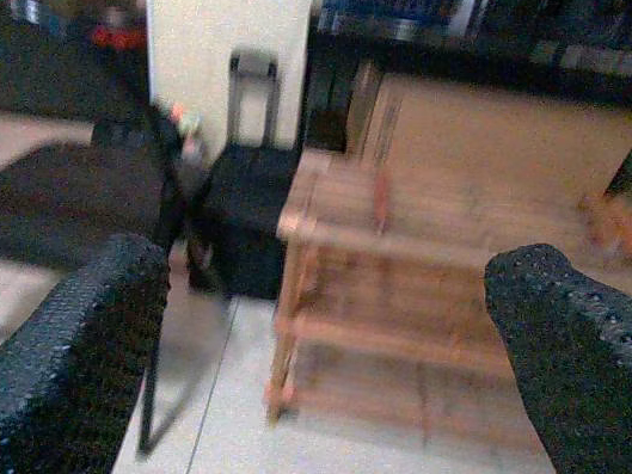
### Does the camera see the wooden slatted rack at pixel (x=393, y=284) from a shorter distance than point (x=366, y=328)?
no

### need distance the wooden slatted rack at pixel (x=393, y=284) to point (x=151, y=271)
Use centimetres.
81.4 cm

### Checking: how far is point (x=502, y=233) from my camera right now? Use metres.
0.715 m

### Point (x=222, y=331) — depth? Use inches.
41.6 in

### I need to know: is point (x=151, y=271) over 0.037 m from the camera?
yes

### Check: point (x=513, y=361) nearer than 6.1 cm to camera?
no

